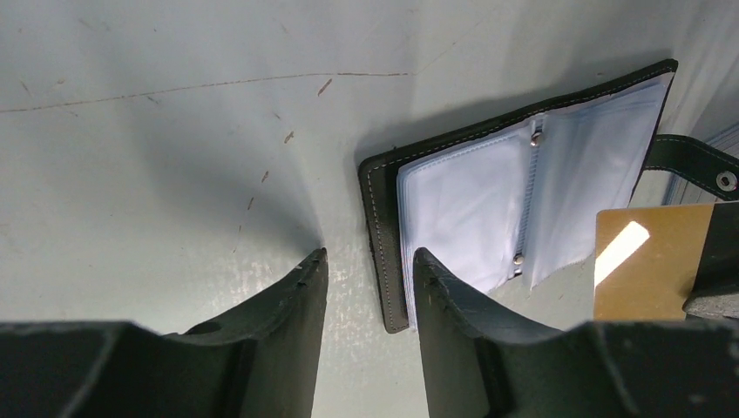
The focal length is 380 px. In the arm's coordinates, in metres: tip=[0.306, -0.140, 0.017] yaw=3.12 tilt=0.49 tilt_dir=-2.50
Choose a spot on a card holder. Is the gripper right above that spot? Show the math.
Card holder: pixel (381, 167)
Where the gripper would land: (359, 242)
Gap right in the picture ≈ 0.007 m
Gap up in the picture ≈ 0.035 m
Picture right, in the arm's axes = (cos(yaw), sin(yaw)) = (cos(3.12), sin(3.12)) = (-1.000, 0.022)
Picture up, in the arm's axes = (-sin(yaw), cos(yaw)) = (-0.022, -1.000)
Move = gap right × picture right + gap up × picture up = 0.007 × (-1.000, 0.022) + 0.035 × (-0.022, -1.000) = (-0.008, -0.035) m
Target = tip + move = (0.306, -0.140) + (-0.008, -0.035) = (0.298, -0.175) m
Length of the move = √((-0.008)² + (-0.035)²) = 0.036 m
Lined up (within 0.02 m)? 0.036 ≥ 0.02, so no
